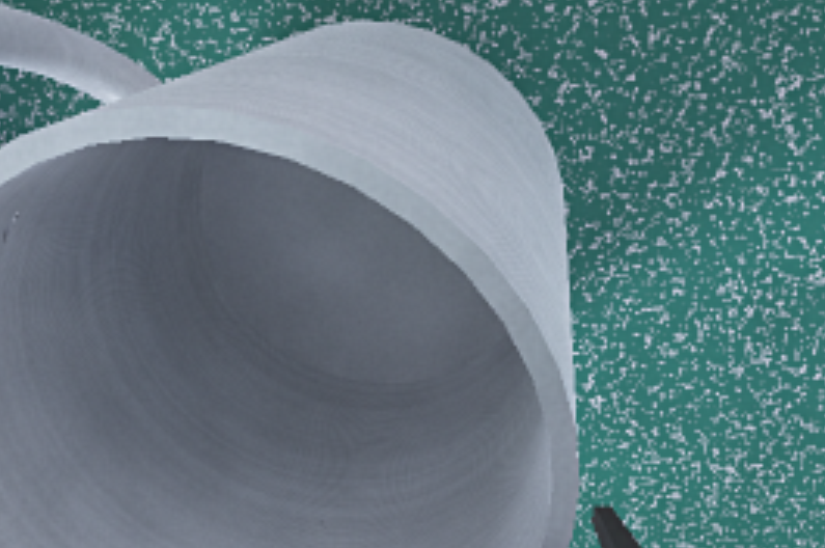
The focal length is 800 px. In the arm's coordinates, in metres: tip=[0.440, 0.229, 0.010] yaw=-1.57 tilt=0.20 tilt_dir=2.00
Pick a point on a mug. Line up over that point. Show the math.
Mug: at (235, 350)
Going straight down, the gripper lands at: (372, 406)
Error right in the image ≈ -0.028 m
Error up in the image ≈ 0.021 m
Image right, in the arm's axes = (cos(yaw), sin(yaw)) = (cos(-1.57), sin(-1.57)) = (0.001, -1.000)
Image up, in the arm's axes = (-sin(yaw), cos(yaw)) = (1.000, 0.001)
Move = error right × image right + error up × image up = -0.028 × (0.001, -1.000) + 0.021 × (1.000, 0.001) = (0.021, 0.028) m
Target = tip + move = (0.440, 0.229) + (0.021, 0.028) = (0.461, 0.257) m
Length of the move = √(0.021² + 0.028²) = 0.035 m
Lined up already (within 0.02 m)? 0.035 ≥ 0.02, so no
